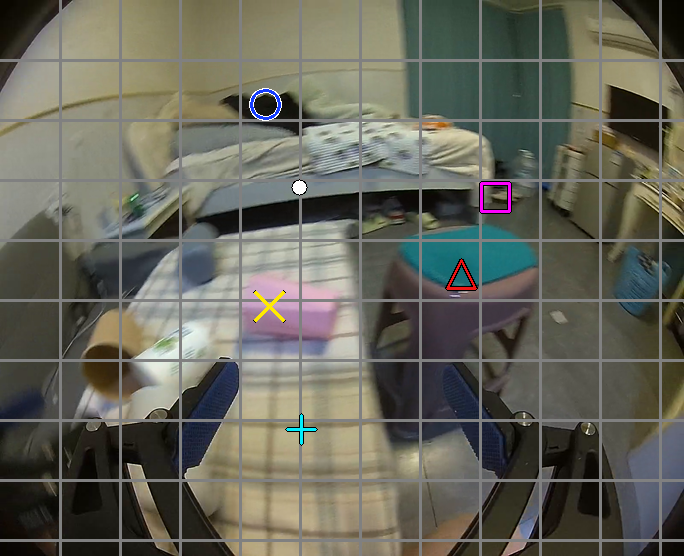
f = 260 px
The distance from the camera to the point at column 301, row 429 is 208 millimetres.
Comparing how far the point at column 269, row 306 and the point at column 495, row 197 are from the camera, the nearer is the point at column 269, row 306.
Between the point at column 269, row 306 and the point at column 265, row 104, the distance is 1624 millimetres.
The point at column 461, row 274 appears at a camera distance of 437 millimetres.
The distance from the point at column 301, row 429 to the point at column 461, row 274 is 370 millimetres.
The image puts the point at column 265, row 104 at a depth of 1317 millimetres.
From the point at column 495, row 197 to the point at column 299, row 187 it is 1701 millimetres.
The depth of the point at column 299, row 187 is 1348 millimetres.
